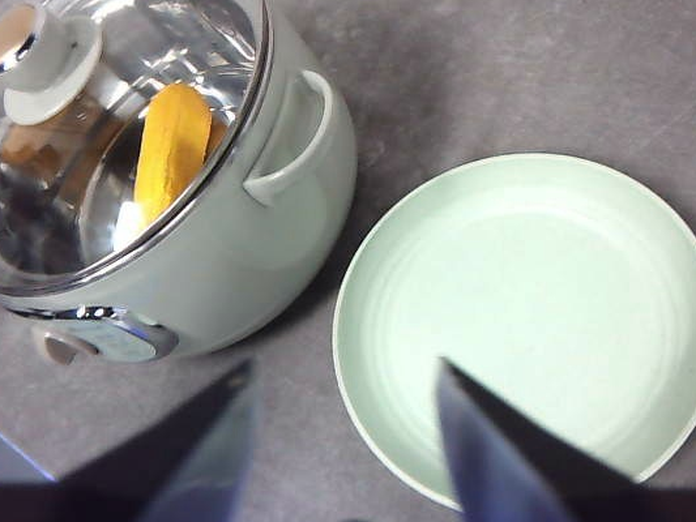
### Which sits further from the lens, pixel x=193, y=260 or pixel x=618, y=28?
pixel x=618, y=28

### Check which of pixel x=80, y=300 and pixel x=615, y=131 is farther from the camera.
pixel x=615, y=131

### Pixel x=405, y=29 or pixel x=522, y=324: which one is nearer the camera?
pixel x=522, y=324

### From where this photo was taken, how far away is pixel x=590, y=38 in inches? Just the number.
15.6

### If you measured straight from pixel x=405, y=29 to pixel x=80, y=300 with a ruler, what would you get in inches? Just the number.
12.6

